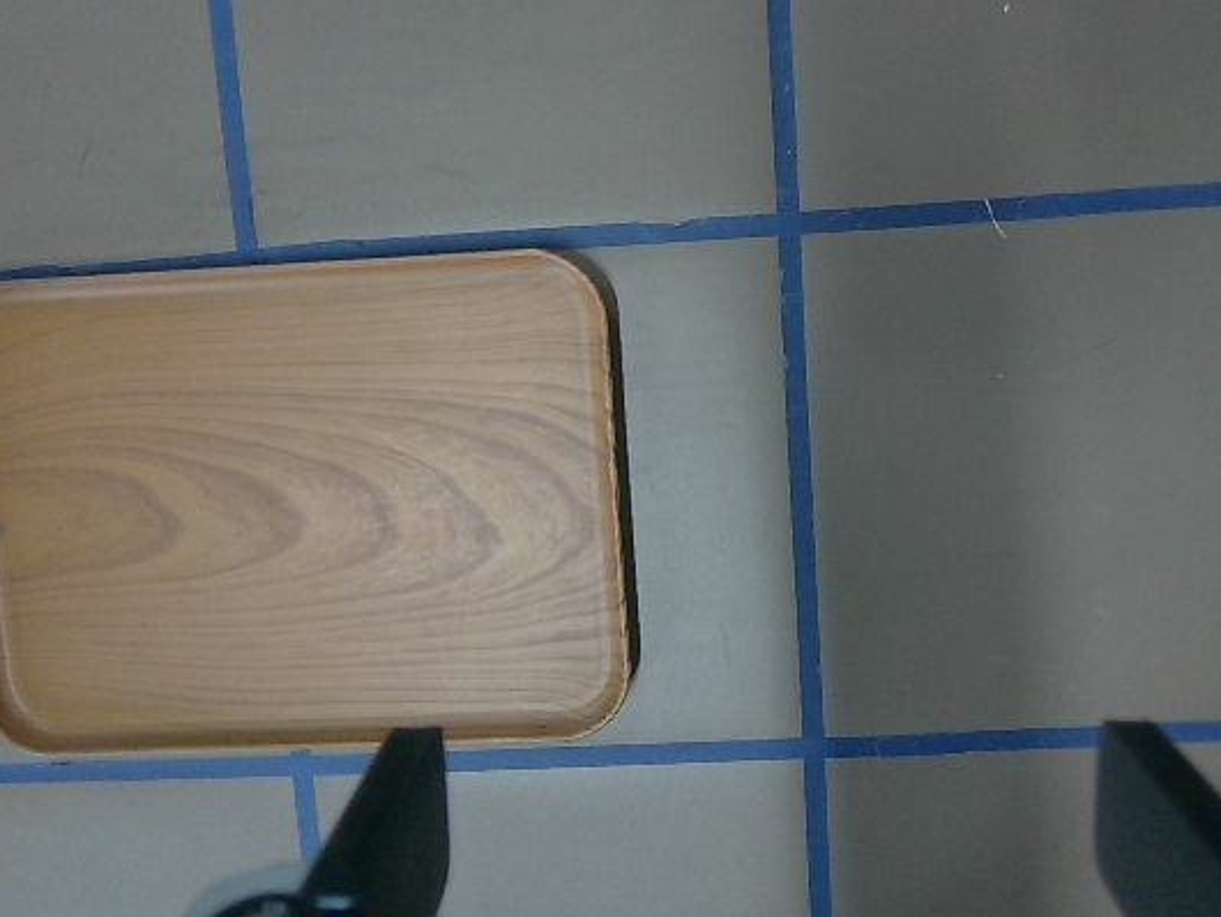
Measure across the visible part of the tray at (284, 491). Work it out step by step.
True span ≈ 22.7 cm
Edge pixels: (273, 267), (298, 745)
Span in pixels = √((298 − 273)² + (745 − 267)²) = 479 px
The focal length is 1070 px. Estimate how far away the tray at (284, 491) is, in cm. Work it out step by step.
Distance = focal length × true span ÷ span in pixels = 1070 × 22.7 ÷ 479 = 50.7 cm
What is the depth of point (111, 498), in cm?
49.9
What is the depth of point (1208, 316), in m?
0.464
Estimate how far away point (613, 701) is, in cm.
49.7
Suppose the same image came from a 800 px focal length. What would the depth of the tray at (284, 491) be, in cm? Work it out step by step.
Distance = focal length × true span ÷ span in pixels = 800 × 22.7 ÷ 479 = 37.9 cm
